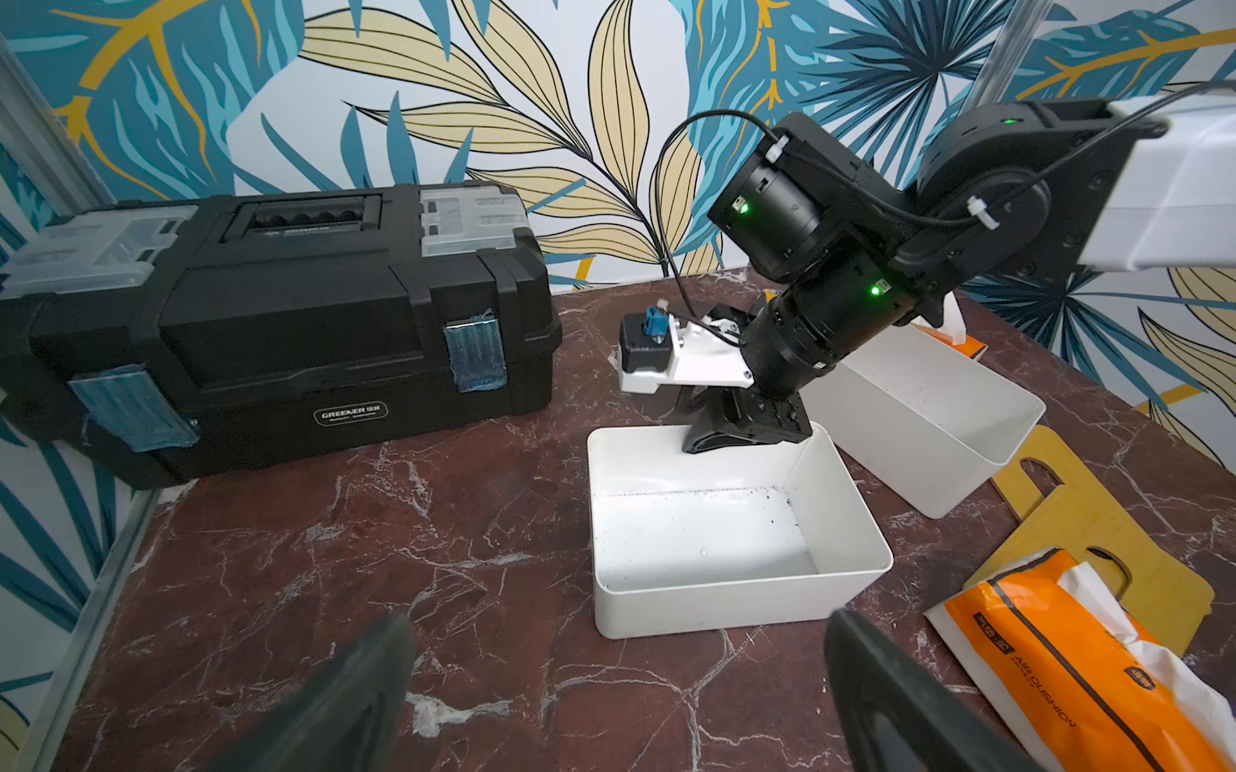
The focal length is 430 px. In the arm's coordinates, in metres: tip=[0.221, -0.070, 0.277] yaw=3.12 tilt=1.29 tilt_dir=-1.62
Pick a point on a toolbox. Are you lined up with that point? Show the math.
Toolbox: pixel (221, 333)
Where the gripper would land, going straight down: below the image
Gap right in the image ≈ -0.286 m
Gap up in the image ≈ 0.226 m
Image right, in the arm's axes = (cos(yaw), sin(yaw)) = (cos(3.12), sin(3.12)) = (-1.000, 0.022)
Image up, in the arm's axes = (-sin(yaw), cos(yaw)) = (-0.022, -1.000)
Move = gap right * image right + gap up * image up = -0.286 * (-1.000, 0.022) + 0.226 * (-0.022, -1.000) = (0.281, -0.232) m
Target = tip + move = (0.221, -0.070) + (0.281, -0.232) = (0.502, -0.302) m
Distance to move = sqrt(0.281^2 + (-0.232)^2) = 0.364 m
Lined up (within 0.02 m)? 0.364 >= 0.02, so no
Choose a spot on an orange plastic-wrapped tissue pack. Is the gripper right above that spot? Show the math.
Orange plastic-wrapped tissue pack: pixel (1101, 700)
Where the gripper would land, going straight down: below the image
Gap right in the image ≈ 0.326 m
Gap up in the image ≈ 0.037 m
Image right, in the arm's axes = (cos(yaw), sin(yaw)) = (cos(3.12), sin(3.12)) = (-1.000, 0.022)
Image up, in the arm's axes = (-sin(yaw), cos(yaw)) = (-0.022, -1.000)
Move = gap right * image right + gap up * image up = 0.326 * (-1.000, 0.022) + 0.037 * (-0.022, -1.000) = (-0.327, -0.030) m
Target = tip + move = (0.221, -0.070) + (-0.327, -0.030) = (-0.106, -0.100) m
Distance to move = sqrt((-0.327)^2 + (-0.030)^2) = 0.328 m
Lined up (within 0.02 m)? 0.328 >= 0.02, so no
